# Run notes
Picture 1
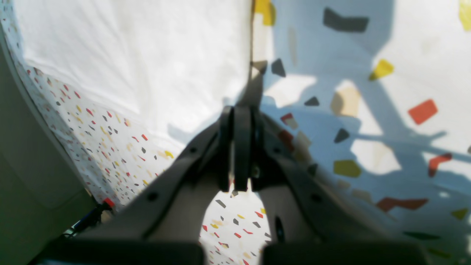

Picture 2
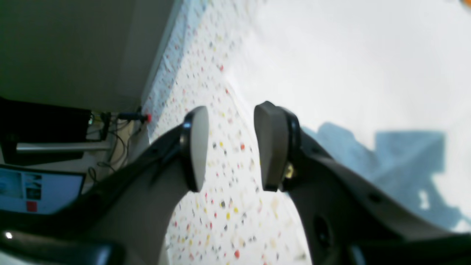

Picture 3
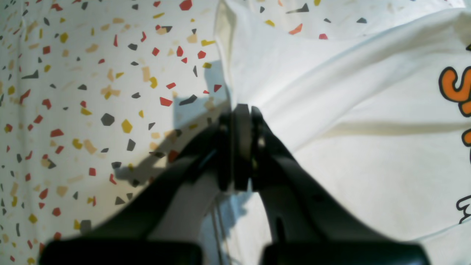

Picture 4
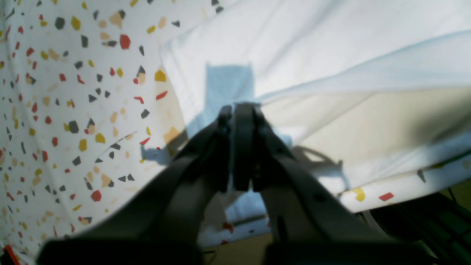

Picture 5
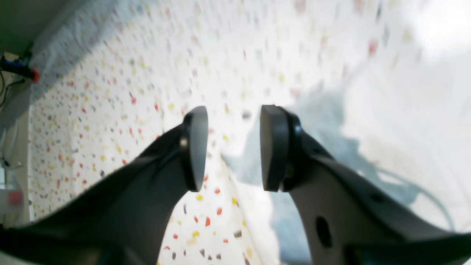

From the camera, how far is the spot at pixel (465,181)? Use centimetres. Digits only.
15.3
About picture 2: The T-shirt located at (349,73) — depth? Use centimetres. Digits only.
21.4
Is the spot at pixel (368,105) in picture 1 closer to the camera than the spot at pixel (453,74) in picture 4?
Yes.
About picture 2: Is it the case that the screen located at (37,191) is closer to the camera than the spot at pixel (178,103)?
No.
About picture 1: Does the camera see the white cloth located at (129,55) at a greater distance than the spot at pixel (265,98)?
Yes.
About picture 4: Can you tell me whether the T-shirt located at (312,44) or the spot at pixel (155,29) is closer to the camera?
T-shirt located at (312,44)
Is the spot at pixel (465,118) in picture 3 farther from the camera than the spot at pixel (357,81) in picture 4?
Yes.
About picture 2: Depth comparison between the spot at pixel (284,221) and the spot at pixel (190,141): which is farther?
spot at pixel (284,221)
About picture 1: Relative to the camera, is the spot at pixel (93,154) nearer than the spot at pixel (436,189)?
No.
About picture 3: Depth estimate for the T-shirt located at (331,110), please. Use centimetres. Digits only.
18.7
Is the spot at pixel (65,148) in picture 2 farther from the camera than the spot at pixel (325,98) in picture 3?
Yes.
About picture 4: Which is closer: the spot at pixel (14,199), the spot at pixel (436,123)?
spot at pixel (436,123)
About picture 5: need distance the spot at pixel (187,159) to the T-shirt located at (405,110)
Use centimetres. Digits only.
20.0
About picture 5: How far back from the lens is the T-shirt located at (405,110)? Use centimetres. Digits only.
18.1
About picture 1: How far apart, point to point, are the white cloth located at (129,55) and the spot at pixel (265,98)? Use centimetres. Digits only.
11.4
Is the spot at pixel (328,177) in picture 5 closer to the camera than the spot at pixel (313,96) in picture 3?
Yes.
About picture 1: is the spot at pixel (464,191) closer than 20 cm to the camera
Yes.
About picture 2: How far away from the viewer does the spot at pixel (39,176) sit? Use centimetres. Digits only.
75.9
